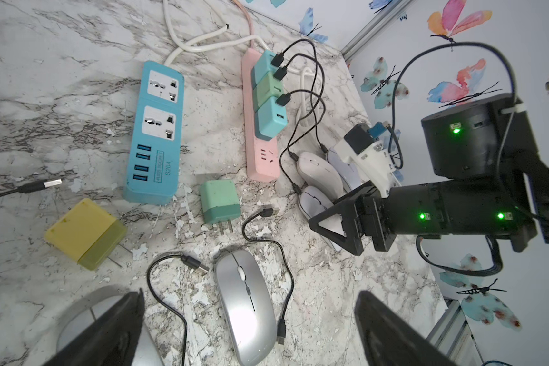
The Euclidean distance from the gripper fingertips to the blue power strip at 151,187 is 15.7 cm.
Distance from the fingertips to the pink power strip at 262,153: 23.9 cm.
In the left-right direction, the silver mouse at 241,285 is displaced from the claw by 0.5 cm to the left.
The remaining forward travel before the fingers are even with the white mouse at 318,173 is 27.4 cm.
In this image, the white mouse at 318,173 sits on the gripper's right.
From where the picture was taken, the silver mouse at 241,285 is about 24.0 cm away.
